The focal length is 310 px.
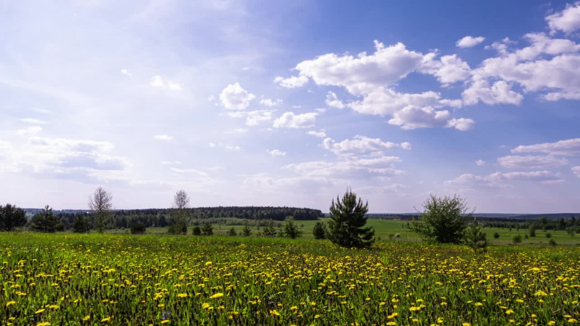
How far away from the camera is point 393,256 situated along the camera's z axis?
12977mm

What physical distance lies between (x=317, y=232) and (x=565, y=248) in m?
40.9

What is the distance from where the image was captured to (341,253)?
583 inches

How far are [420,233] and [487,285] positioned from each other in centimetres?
3576

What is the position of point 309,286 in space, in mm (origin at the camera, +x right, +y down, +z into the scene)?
(426, 2681, 6723)

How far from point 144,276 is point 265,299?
10.8ft

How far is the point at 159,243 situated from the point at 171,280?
11.9 m

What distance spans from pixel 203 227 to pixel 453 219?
43.7m

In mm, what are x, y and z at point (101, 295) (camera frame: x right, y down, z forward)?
(-3504, 2469, 5770)

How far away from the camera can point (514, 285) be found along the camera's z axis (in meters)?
6.35

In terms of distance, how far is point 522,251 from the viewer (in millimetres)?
21375

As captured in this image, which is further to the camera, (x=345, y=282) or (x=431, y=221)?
(x=431, y=221)

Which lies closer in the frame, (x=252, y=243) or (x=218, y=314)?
(x=218, y=314)

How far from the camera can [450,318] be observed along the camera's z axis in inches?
184

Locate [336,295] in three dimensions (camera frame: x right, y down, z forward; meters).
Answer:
(0.91, 2.61, 6.09)

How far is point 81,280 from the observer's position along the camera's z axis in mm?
6965

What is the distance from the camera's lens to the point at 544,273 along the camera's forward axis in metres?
8.52

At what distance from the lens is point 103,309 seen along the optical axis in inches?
201

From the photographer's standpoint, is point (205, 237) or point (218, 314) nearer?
point (218, 314)

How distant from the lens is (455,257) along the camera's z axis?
1319 cm

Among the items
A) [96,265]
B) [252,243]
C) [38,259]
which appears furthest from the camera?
[252,243]

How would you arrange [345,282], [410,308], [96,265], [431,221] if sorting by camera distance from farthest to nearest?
[431,221], [96,265], [345,282], [410,308]

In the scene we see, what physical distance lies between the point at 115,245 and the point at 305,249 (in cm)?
949
